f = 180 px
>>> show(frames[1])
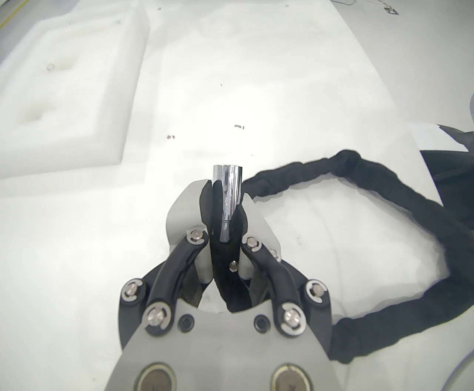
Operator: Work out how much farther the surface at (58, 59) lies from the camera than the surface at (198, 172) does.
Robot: 1.9 inches.
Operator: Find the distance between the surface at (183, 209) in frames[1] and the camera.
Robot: 3.7 inches.
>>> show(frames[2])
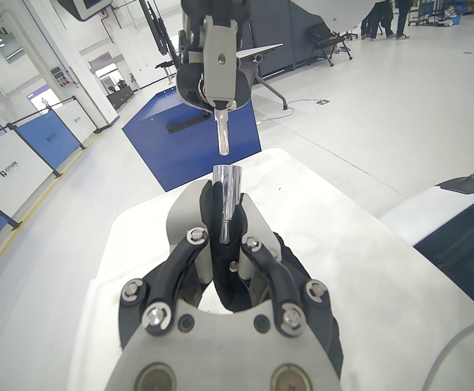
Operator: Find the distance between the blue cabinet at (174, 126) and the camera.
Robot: 21.0 inches.
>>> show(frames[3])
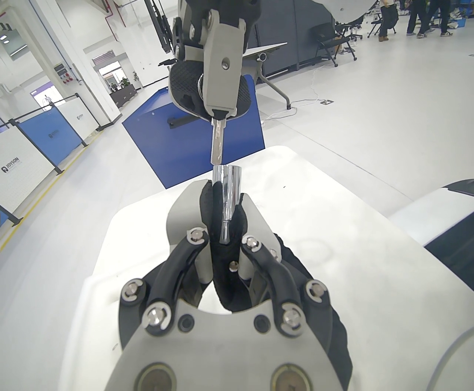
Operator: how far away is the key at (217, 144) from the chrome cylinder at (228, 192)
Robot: 1.6 inches.
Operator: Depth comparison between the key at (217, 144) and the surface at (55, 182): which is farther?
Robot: The surface at (55, 182).
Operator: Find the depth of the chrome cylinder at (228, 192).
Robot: 4.3 inches.
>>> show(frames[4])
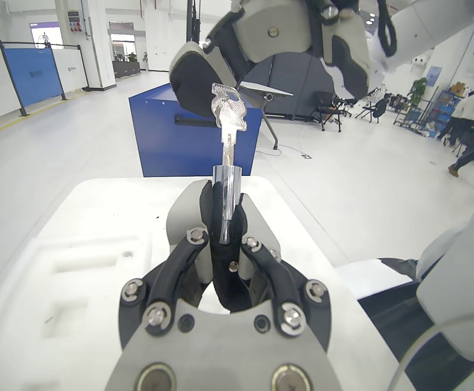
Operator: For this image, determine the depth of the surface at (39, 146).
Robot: 76.0 inches.
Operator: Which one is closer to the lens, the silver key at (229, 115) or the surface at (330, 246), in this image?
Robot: The silver key at (229, 115).
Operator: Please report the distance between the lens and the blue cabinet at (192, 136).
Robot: 22.9 inches.
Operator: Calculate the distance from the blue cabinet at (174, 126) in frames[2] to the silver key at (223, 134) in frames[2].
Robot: 18.0 inches.
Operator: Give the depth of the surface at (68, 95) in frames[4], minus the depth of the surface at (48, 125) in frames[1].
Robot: 159.3 inches.
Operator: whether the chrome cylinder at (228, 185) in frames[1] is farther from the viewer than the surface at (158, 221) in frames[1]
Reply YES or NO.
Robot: NO.
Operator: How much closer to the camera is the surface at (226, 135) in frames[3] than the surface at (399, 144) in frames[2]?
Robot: 28.6 inches.
